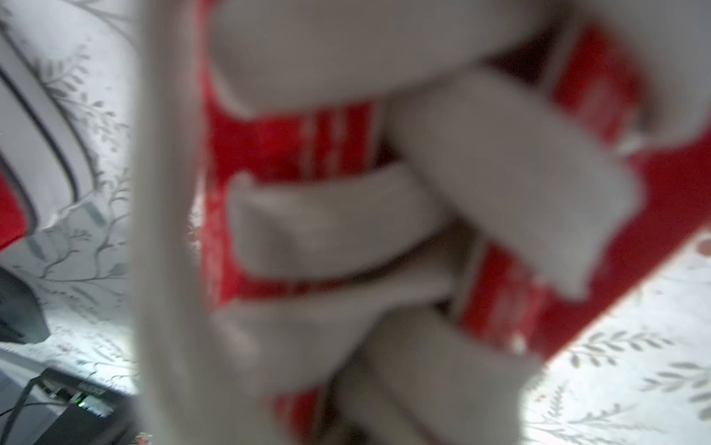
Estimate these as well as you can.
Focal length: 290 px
* **farther from camera (the surface at (43, 73) vs the surface at (97, 315)):** the surface at (97, 315)
* **distance between the surface at (126, 310) and the surface at (12, 39):** 16.3cm
* **the surface at (566, 444) range from camera:** 14.0cm
* **viewer distance to the surface at (12, 39):** 10.2cm
* **which farther the surface at (143, 57) or the surface at (126, 310):** the surface at (126, 310)
